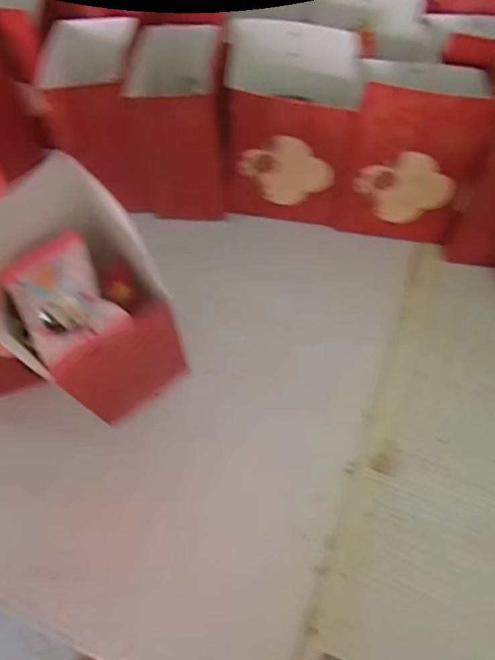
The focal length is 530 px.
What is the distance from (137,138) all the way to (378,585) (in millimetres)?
371

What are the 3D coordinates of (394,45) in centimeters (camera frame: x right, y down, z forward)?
(13.3, -25.8, 47.9)

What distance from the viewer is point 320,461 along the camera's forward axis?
379 mm

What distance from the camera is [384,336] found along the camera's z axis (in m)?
0.44

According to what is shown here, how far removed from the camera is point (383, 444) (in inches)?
15.10

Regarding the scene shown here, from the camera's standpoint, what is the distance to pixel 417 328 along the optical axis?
0.44 metres

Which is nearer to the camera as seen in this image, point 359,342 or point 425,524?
point 425,524

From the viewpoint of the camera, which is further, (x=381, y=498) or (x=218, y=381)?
(x=218, y=381)

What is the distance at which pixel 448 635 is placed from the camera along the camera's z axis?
31.3 cm

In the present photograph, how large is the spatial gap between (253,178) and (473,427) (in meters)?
0.27

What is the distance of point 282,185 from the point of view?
47.0 centimetres

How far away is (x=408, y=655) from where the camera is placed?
308mm

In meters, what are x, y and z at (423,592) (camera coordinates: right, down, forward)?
(0.109, 0.162, 0.326)

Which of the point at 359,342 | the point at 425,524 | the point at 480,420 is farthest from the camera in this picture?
the point at 359,342

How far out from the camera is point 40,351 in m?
0.28

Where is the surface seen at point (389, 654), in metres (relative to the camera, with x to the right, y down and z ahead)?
(0.083, 0.190, 0.309)

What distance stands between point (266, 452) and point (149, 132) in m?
0.27

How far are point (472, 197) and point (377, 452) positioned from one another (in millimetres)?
219

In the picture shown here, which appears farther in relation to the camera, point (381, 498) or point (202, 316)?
point (202, 316)

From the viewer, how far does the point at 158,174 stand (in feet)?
1.50

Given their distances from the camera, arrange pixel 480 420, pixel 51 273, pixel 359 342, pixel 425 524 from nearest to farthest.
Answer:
pixel 51 273 < pixel 425 524 < pixel 480 420 < pixel 359 342

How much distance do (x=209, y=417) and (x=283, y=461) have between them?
6.3cm

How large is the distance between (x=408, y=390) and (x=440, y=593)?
0.14 metres
